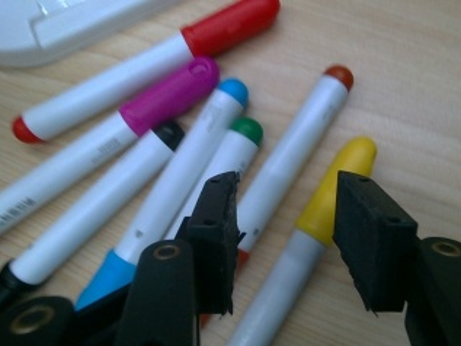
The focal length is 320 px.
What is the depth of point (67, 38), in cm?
15.7
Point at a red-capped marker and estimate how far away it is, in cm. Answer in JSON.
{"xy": [242, 19], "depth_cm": 14.4}
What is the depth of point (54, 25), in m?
0.16
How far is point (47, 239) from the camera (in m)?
0.13
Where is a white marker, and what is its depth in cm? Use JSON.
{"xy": [265, 316], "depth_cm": 12.2}
